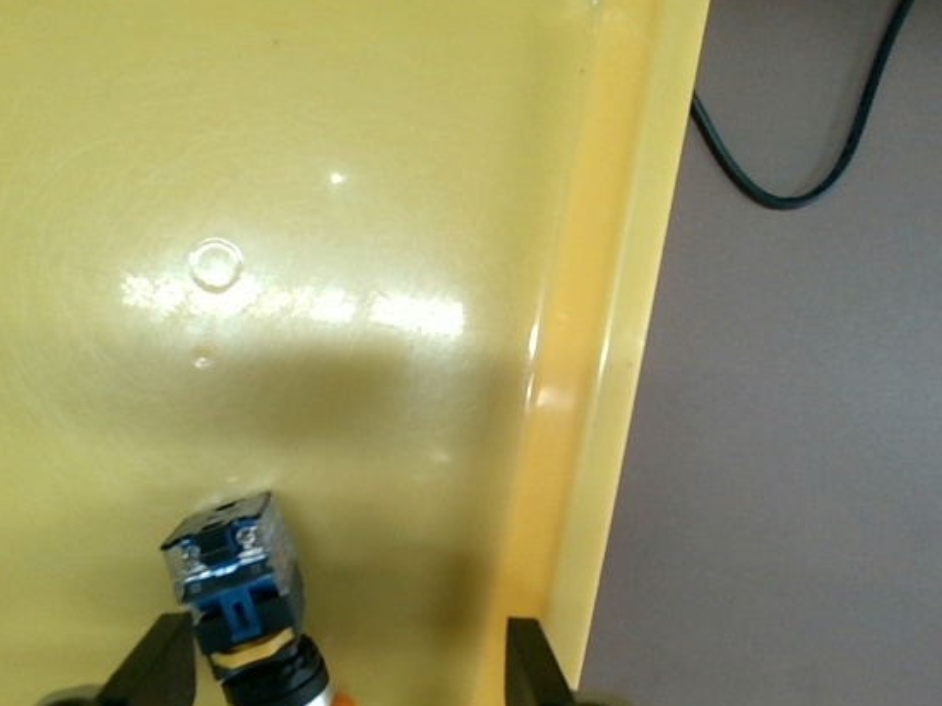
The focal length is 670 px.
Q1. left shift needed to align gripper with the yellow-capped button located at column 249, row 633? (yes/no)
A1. yes

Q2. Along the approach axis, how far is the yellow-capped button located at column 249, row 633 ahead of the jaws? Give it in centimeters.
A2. 2.2

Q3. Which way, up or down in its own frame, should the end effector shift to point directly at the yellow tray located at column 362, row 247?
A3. up

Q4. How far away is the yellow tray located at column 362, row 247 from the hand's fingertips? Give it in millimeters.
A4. 122

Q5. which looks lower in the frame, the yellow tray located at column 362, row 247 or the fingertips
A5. the fingertips

